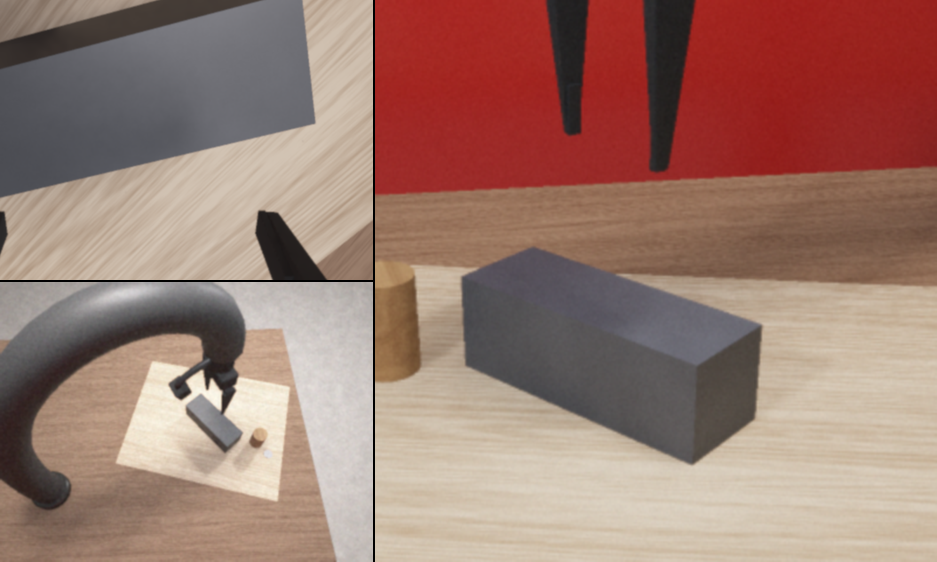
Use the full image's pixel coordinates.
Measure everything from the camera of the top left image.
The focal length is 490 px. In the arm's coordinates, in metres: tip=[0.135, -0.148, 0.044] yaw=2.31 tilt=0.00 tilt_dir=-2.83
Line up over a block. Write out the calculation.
Block: pixel (124, 88)
Spot straight below the gripper: (131, 106)
Offset right in the picture ~ -0.002 m
Offset up in the picture ~ 0.008 m
Picture right, in the arm's axes = (cos(yaw), sin(yaw)) = (cos(2.31), sin(2.31)) = (-0.674, 0.739)
Picture up, in the arm's axes = (-sin(yaw), cos(yaw)) = (-0.739, -0.674)
Move = offset right * picture right + offset up * picture up = -0.002 * (-0.674, 0.739) + 0.008 * (-0.739, -0.674) = (-0.005, -0.007) m
New position = tip + move = (0.135, -0.148) + (-0.005, -0.007) = (0.130, -0.155) m
Distance to move = sqrt((-0.005)**2 + (-0.007)**2) = 0.009 m
Lined up before the move (within 0.02 m)? 0.009 < 0.02, so yes
